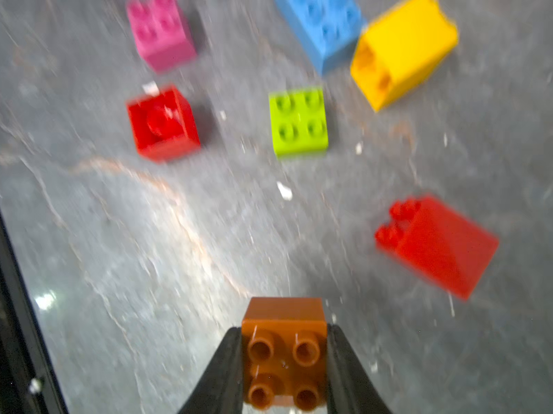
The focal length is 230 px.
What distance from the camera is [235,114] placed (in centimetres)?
15.9

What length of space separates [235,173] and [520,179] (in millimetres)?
176

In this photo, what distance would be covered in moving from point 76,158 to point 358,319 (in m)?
0.218

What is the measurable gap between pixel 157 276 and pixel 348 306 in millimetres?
125

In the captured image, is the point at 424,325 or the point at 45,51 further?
the point at 45,51

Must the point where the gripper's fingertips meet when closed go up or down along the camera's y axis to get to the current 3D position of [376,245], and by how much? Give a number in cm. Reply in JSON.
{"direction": "up", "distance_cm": 2.8}

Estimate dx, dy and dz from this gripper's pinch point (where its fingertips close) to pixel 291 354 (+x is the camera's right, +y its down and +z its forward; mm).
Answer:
(2, -1, -13)

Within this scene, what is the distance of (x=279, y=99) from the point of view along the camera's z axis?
0.134 m

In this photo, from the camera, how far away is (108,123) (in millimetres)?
169

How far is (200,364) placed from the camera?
149 millimetres

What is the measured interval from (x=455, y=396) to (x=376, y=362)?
0.153 feet

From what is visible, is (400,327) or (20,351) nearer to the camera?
(400,327)

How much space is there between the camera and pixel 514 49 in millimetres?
141

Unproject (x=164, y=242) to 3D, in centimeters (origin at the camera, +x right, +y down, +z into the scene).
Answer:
(-7.5, 2.2, 15.8)

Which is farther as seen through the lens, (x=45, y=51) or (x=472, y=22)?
(x=45, y=51)

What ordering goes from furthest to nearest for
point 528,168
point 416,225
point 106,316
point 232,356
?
point 106,316 > point 528,168 > point 416,225 > point 232,356

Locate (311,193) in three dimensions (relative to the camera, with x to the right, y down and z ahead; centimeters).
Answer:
(2.3, -0.8, 14.9)

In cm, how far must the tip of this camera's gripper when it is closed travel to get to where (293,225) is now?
6.7

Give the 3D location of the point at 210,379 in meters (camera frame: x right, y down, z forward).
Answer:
(-0.019, 0.046, 0.067)

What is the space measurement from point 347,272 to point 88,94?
0.216 metres

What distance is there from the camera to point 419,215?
11.1cm

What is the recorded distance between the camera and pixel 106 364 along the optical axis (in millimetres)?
156

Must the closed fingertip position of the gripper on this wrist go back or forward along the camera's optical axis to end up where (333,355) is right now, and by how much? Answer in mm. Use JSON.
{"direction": "back", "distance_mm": 19}

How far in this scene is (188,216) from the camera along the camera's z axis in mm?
157

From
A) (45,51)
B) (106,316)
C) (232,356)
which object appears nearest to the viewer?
(232,356)

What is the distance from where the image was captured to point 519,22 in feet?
0.466

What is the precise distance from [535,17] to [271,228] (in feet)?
0.685
